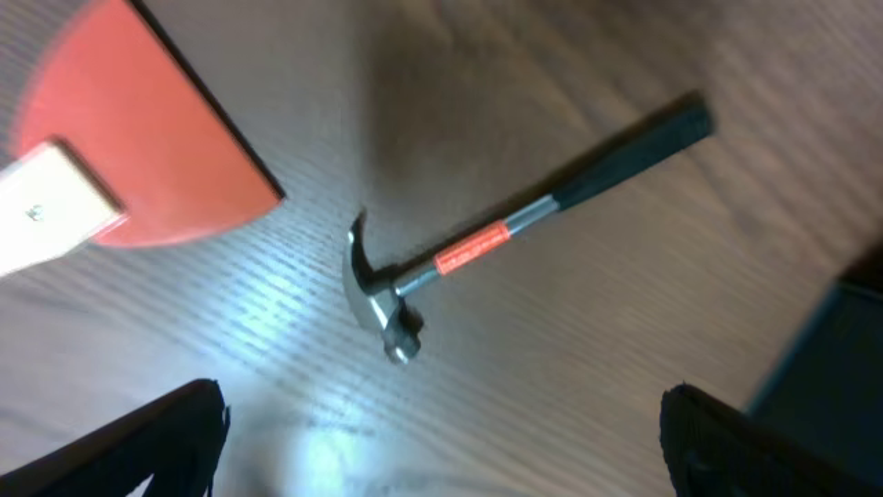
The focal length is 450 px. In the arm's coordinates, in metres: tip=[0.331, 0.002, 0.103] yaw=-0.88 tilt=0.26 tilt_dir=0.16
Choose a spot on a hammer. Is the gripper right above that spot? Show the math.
Hammer: at (378, 291)
Spot straight below the gripper: (410, 267)
Error right in the image ≈ -0.013 m
Error up in the image ≈ -0.010 m
Image right, in the arm's axes = (cos(yaw), sin(yaw)) = (cos(-0.88), sin(-0.88)) = (0.637, -0.771)
Image up, in the arm's axes = (-sin(yaw), cos(yaw)) = (0.771, 0.637)
Move = error right · image right + error up · image up = -0.013 · (0.637, -0.771) + (-0.010) · (0.771, 0.637) = (-0.016, 0.004) m
Goal = tip + move = (0.331, 0.002) + (-0.016, 0.004) = (0.315, 0.006) m
Length of the move = √((-0.016)² + 0.004²) = 0.016 m
Lined up (within 0.02 m)? 0.016 < 0.02, so yes
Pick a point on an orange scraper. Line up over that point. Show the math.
Orange scraper: at (135, 173)
Spot straight below the gripper: (410, 267)
Error right in the image ≈ -0.109 m
Error up in the image ≈ 0.041 m
Image right, in the arm's axes = (cos(yaw), sin(yaw)) = (cos(-0.88), sin(-0.88)) = (0.637, -0.771)
Image up, in the arm's axes = (-sin(yaw), cos(yaw)) = (0.771, 0.637)
Move = error right · image right + error up · image up = -0.109 · (0.637, -0.771) + 0.041 · (0.771, 0.637) = (-0.038, 0.110) m
Goal = tip + move = (0.331, 0.002) + (-0.038, 0.110) = (0.293, 0.112) m
Length of the move = √((-0.038)² + 0.110²) = 0.116 m
Lined up already (within 0.02 m)? 0.116 ≥ 0.02, so no
